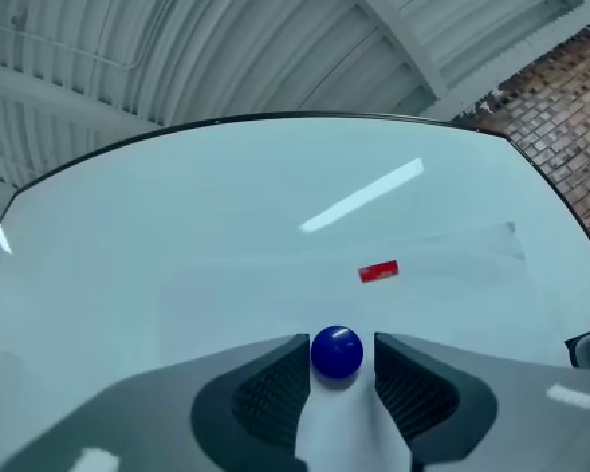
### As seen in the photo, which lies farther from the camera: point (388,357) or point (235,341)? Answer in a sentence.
Point (235,341), it's more distant.

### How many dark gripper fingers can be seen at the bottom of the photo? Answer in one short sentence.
There are two dark gripper fingers.

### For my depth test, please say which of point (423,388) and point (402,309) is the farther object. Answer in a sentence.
Point (402,309) lies farther out.

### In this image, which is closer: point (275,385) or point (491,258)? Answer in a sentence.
That's point (275,385).

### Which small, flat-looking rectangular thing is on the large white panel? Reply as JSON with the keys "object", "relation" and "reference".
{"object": "red rectangle", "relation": "on", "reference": "large white panel"}

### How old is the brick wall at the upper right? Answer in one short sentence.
I can't tell the wall's age from the photo.

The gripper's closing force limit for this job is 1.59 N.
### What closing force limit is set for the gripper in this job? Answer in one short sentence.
The closing force limit is 1.59 N.

